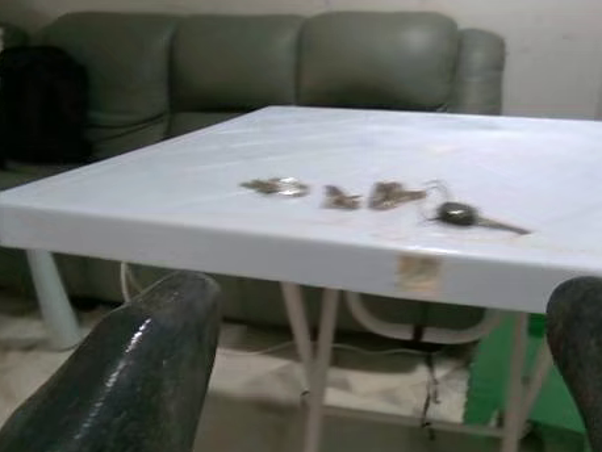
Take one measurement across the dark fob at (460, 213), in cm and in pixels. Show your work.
True span ~ 3.4 cm
Opposite edges: (437, 211), (478, 216)
Span in pixels = sqrt((478 - 437)**2 + (216 - 211)**2) = 41 px
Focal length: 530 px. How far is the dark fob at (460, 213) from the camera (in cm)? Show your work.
Distance = focal length * true span / span in pixels = 530 * 3.4 / 41 = 44.0 cm
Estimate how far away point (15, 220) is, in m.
0.46
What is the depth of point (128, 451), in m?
0.06
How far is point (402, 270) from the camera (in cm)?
40.1
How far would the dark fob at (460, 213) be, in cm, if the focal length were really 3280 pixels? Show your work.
Distance = focal length * true span / span in pixels = 3280 * 3.4 / 41 = 272.0 cm
